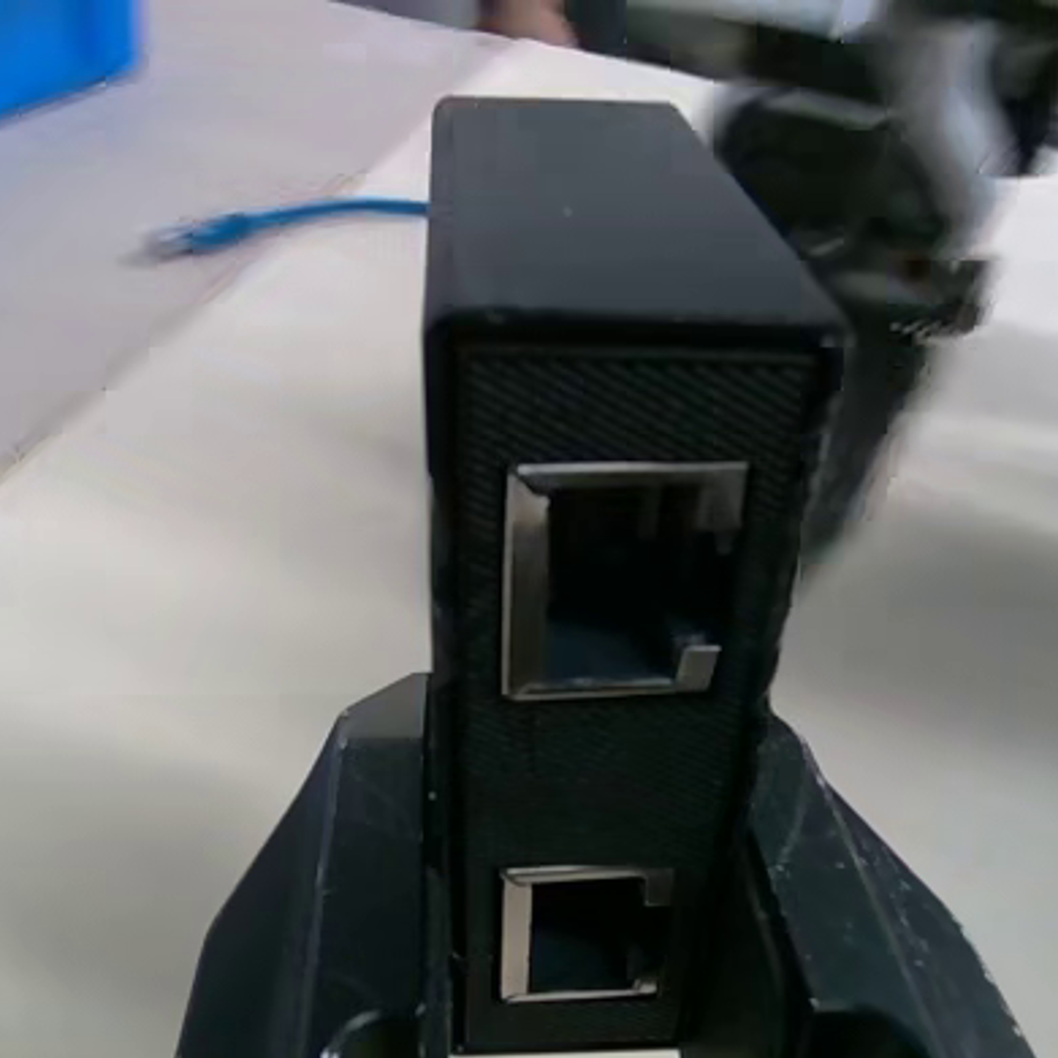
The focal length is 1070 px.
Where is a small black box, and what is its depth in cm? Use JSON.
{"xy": [630, 345], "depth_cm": 5.7}
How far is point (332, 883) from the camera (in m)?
0.069
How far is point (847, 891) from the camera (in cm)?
6.7
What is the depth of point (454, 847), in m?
0.070
